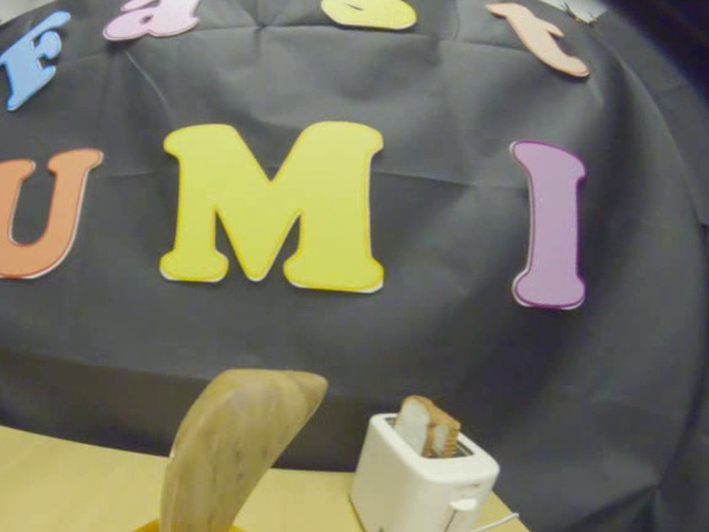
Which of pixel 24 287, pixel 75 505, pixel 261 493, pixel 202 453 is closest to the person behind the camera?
pixel 202 453

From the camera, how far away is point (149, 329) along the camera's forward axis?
57.7 centimetres

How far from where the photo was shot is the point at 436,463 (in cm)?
41.1

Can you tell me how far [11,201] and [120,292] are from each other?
1.166ft

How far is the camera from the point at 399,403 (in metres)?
0.601

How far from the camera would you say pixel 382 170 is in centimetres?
62.8

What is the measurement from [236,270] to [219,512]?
0.554 meters

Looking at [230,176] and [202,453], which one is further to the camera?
[230,176]

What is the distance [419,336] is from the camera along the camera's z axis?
0.605 meters

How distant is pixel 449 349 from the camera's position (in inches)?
23.92

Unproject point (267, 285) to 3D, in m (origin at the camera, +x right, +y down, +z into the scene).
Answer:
(-0.130, 0.032, 0.603)

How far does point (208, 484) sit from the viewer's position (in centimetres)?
7.4

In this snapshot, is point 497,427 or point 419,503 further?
point 497,427

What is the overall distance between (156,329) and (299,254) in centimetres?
26.4

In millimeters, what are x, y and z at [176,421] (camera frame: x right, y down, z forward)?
(-281, 285, 565)

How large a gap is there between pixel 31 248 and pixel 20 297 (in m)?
0.112

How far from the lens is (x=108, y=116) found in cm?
64.3

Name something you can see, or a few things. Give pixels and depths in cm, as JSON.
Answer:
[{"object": "spoon", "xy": [219, 472], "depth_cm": 7.6}]
